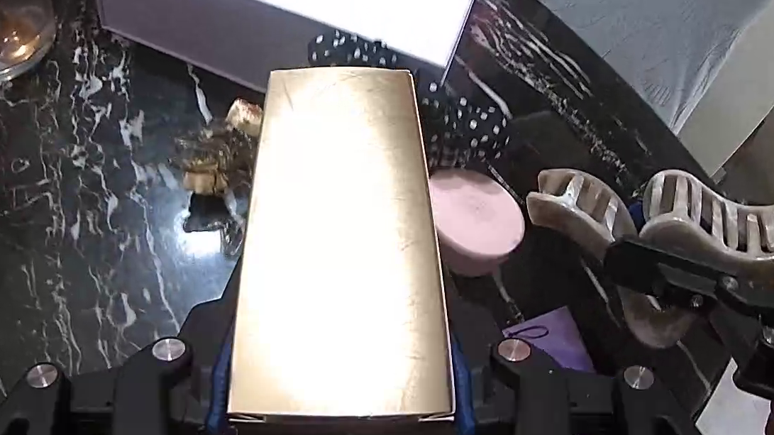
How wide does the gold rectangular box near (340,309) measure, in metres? Approximately 0.043 m.
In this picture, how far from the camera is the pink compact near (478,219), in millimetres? Approximately 182 mm.
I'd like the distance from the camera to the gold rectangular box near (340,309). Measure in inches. Around 3.3 in.
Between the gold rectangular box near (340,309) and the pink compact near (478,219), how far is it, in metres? I'd say 0.115 m.
